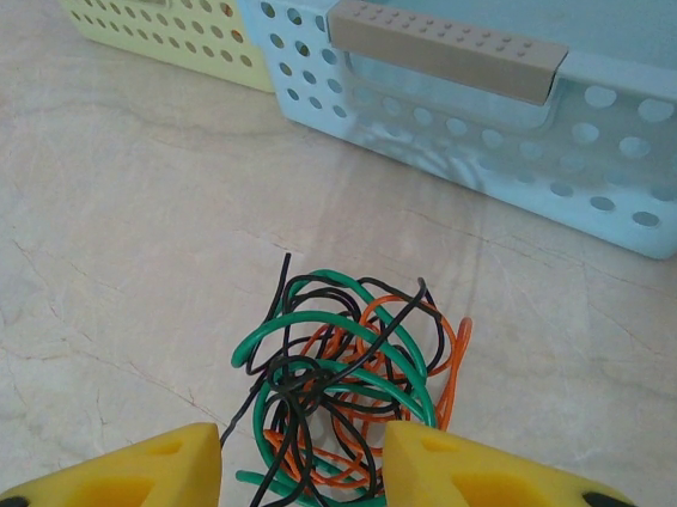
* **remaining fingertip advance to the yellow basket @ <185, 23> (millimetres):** 230
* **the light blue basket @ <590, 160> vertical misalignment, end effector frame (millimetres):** 36 up
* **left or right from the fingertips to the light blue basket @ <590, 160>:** right
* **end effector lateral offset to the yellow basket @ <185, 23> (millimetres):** 63 left
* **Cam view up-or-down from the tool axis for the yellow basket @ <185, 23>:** up
